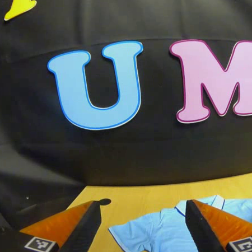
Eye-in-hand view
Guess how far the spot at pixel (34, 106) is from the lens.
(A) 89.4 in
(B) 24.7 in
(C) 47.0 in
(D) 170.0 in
B
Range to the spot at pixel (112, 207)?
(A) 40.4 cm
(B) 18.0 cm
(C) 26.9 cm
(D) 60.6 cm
D
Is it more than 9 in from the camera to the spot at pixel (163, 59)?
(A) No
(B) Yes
B
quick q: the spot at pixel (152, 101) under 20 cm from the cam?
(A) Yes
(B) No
B
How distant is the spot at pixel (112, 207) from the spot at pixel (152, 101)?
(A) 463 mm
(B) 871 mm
A
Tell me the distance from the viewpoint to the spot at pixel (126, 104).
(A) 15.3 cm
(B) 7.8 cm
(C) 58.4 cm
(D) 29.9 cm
C
